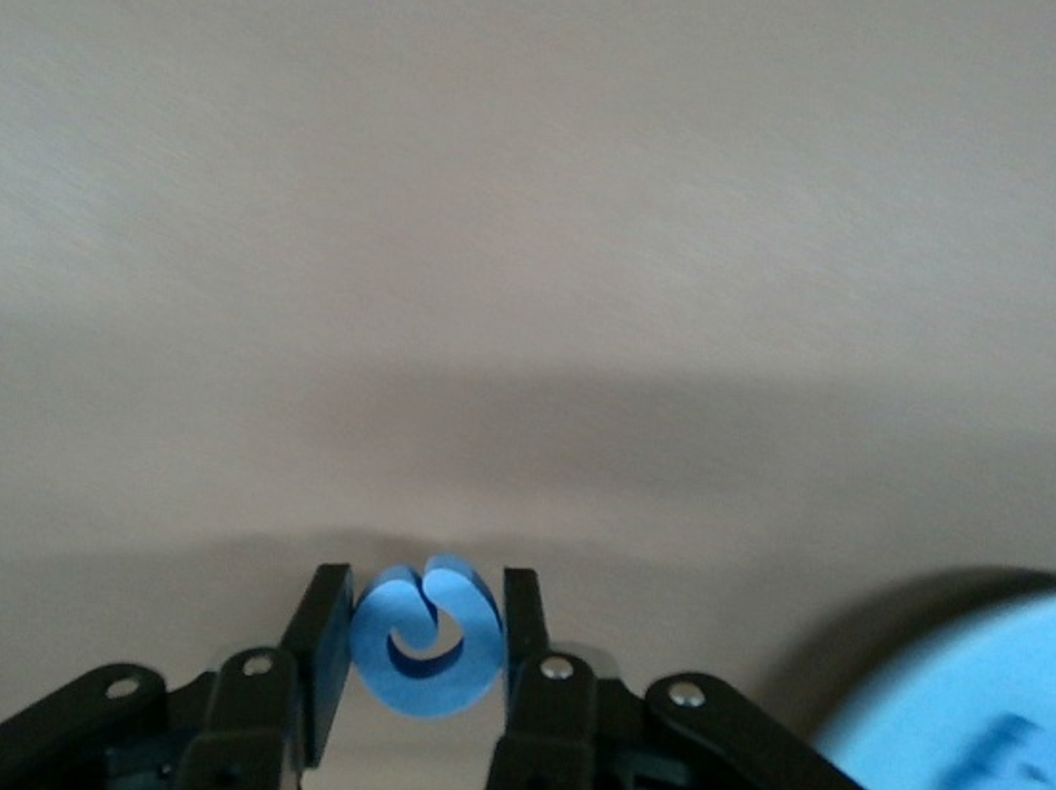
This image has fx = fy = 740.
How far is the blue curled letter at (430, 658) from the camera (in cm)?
15.0
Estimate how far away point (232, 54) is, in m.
0.180
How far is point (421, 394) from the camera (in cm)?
19.2
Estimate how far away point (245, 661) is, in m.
0.122
